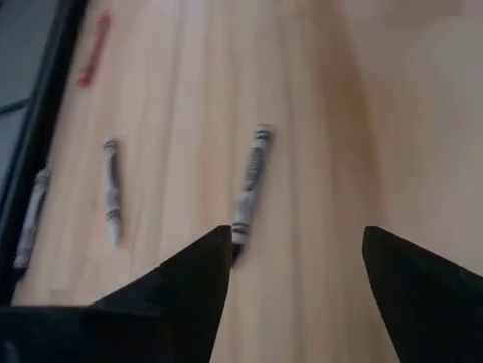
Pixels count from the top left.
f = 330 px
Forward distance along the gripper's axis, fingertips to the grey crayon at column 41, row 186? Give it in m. 0.153 meters
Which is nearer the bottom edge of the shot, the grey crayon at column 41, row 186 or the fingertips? the fingertips
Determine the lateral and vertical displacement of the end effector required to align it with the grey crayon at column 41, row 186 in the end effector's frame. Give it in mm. left 204 millimeters, then down 37 millimeters
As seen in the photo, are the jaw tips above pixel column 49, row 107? no
